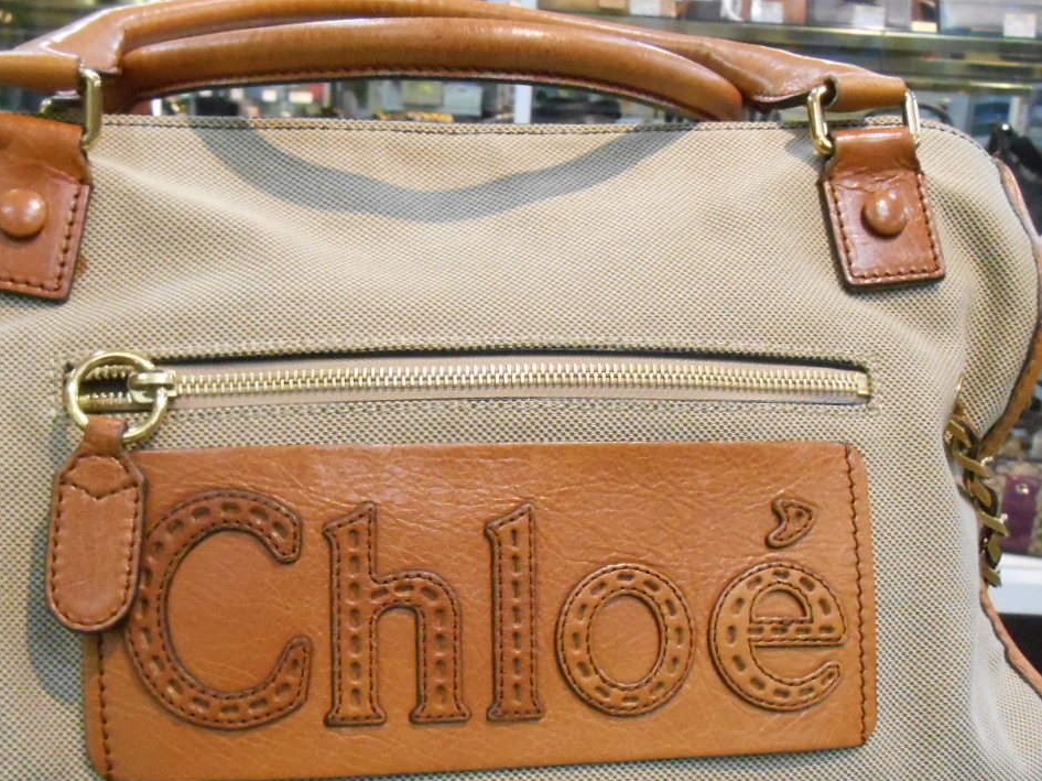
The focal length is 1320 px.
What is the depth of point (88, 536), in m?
0.367
